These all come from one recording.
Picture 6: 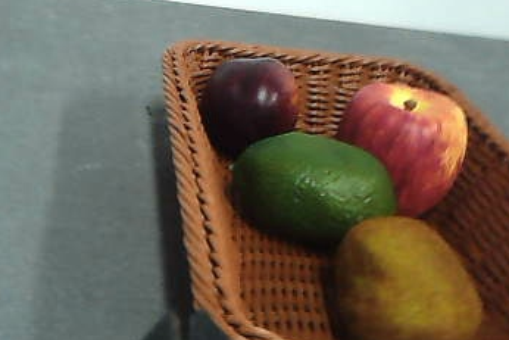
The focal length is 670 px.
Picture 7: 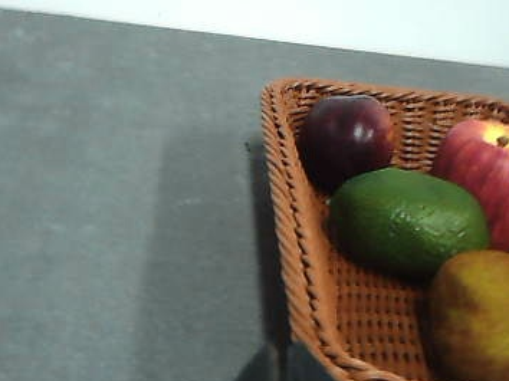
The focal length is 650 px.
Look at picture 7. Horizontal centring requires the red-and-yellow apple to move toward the left.
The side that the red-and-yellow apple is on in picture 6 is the right.
